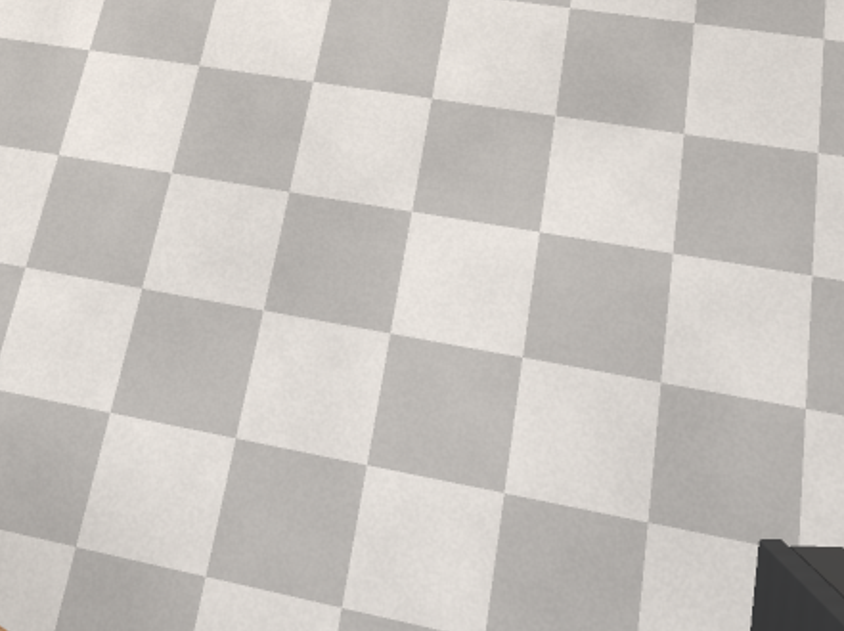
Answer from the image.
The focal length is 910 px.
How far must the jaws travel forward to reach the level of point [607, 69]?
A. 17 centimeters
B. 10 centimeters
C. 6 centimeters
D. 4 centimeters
B. 10 centimeters
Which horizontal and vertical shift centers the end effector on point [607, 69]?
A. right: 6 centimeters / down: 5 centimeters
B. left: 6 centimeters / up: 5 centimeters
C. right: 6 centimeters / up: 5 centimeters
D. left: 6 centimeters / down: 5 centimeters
C. right: 6 centimeters / up: 5 centimeters
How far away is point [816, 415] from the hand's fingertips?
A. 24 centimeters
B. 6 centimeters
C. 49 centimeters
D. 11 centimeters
D. 11 centimeters
